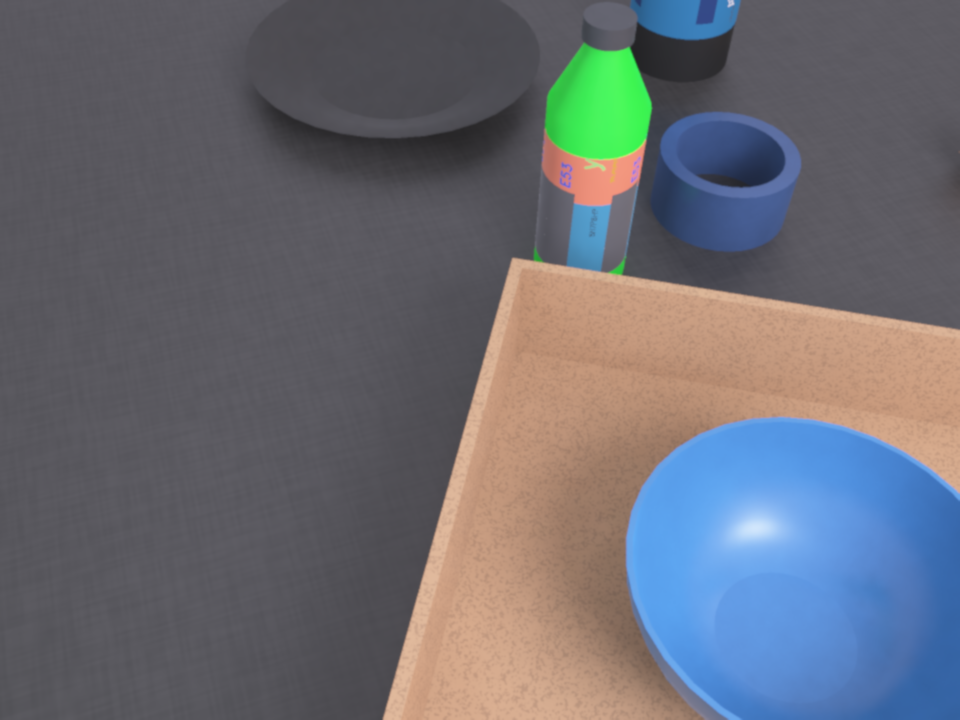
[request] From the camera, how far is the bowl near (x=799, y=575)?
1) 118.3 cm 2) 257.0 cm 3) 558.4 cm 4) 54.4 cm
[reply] 4
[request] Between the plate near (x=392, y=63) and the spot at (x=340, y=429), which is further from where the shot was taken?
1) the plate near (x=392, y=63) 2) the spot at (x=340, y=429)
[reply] 1
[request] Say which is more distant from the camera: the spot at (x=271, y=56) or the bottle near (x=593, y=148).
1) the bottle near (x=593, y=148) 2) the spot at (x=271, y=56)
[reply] 2
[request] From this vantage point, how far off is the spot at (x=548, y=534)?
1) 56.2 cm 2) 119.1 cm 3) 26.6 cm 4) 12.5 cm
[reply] 1
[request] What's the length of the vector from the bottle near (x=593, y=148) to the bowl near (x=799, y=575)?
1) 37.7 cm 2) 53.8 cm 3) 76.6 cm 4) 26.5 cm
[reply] 4
